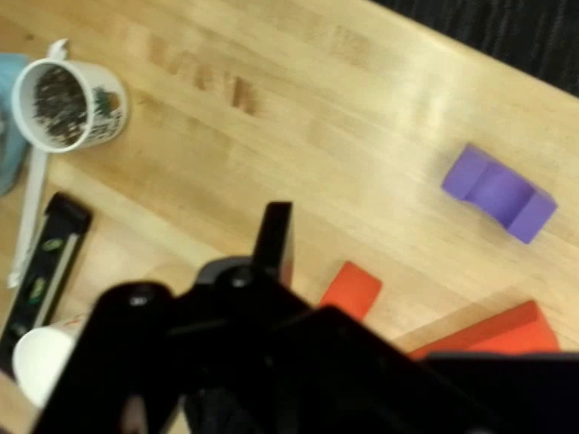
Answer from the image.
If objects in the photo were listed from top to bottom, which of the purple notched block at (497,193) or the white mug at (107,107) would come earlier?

The white mug

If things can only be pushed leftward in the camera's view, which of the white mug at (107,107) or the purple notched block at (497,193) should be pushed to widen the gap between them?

The white mug

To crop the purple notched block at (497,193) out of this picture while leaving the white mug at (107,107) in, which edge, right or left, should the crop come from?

Right

